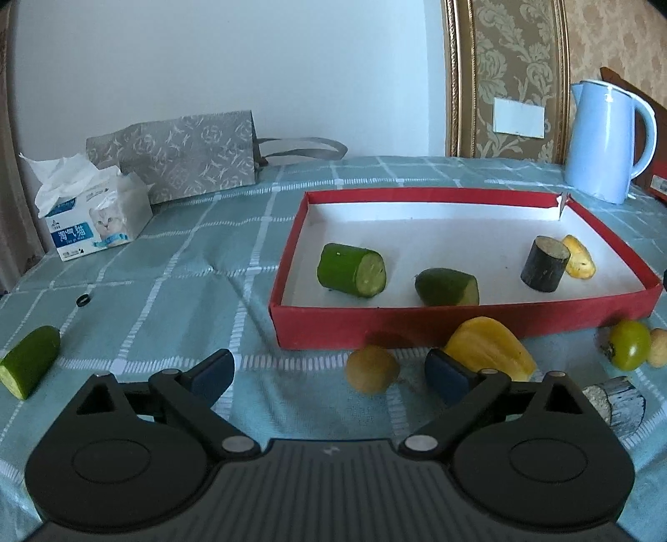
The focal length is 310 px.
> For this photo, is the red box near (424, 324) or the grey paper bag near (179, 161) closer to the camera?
The red box.
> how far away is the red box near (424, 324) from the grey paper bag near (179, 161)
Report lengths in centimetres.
Around 42.6 centimetres.
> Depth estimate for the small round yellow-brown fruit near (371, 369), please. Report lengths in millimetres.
Around 145 millimetres.
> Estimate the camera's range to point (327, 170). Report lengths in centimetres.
Around 50.3 centimetres.
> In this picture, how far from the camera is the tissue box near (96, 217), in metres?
Around 0.299 metres.
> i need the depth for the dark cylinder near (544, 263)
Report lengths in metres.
Around 0.201 metres.
